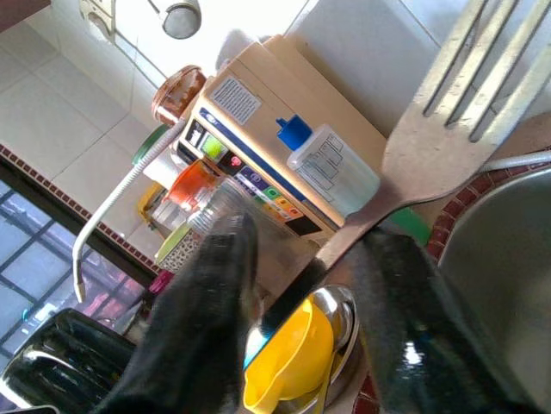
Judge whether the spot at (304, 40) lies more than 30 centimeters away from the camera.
Yes.
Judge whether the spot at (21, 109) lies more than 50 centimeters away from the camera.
Yes.
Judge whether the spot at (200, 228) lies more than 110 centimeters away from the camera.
No.
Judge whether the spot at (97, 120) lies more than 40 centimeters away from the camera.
Yes.
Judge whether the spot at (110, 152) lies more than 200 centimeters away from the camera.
No.
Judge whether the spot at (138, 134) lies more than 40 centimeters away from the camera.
Yes.
